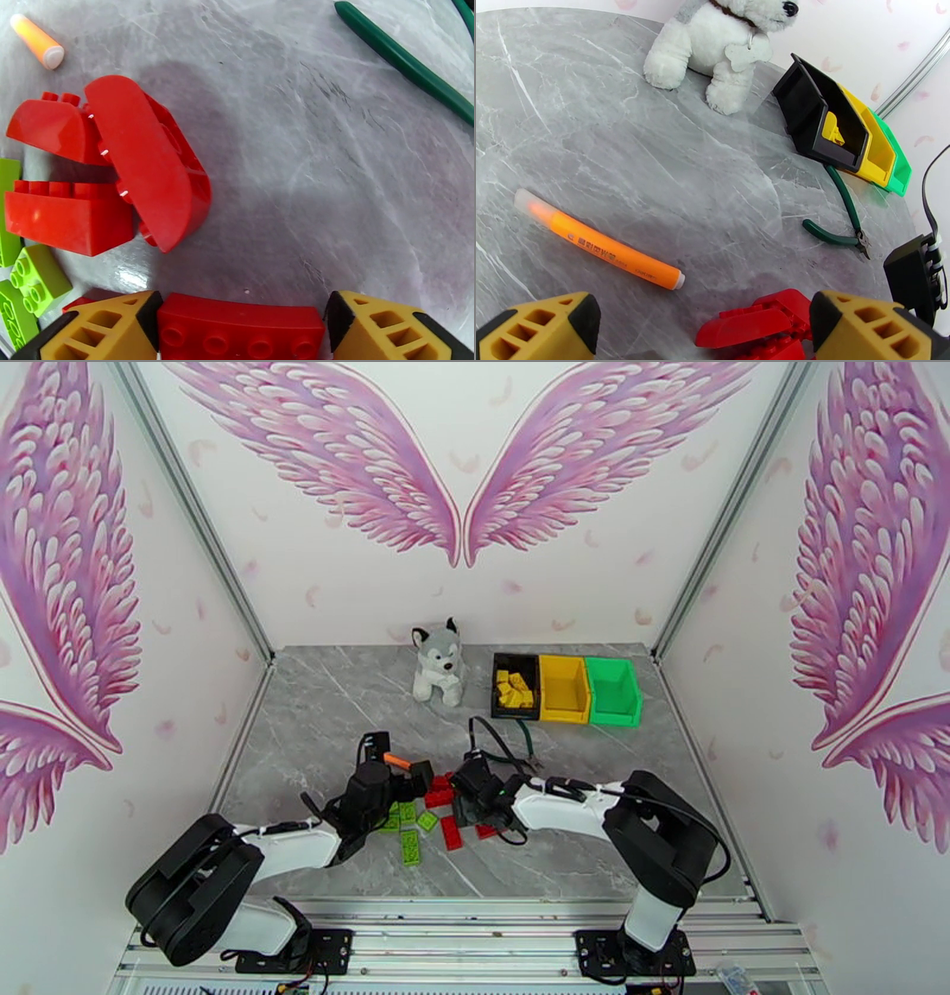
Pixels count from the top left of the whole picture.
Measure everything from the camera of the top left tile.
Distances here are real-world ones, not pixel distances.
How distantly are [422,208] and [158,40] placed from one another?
0.148m

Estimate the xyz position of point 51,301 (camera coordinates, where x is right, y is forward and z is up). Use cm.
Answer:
(-9.5, 8.2, -5.9)

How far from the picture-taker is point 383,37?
0.085 meters

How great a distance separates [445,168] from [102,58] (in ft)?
0.607

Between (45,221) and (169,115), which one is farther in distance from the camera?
(169,115)

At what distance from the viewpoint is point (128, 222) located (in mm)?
94

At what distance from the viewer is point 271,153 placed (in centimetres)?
9.7

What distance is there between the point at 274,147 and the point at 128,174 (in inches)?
2.17

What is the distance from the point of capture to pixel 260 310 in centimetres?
8.7

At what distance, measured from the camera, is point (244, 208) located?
0.097 metres

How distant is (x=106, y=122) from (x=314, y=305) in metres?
0.107

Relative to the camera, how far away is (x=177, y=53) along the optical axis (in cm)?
10.0

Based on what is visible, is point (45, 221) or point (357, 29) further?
point (357, 29)

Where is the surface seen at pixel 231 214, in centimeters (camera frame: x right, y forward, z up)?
(-0.4, 9.8, -1.3)

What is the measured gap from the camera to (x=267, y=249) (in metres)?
0.097

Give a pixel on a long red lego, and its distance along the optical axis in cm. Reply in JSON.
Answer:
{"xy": [240, 326], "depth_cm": 7.0}

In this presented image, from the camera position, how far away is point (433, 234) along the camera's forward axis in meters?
0.092
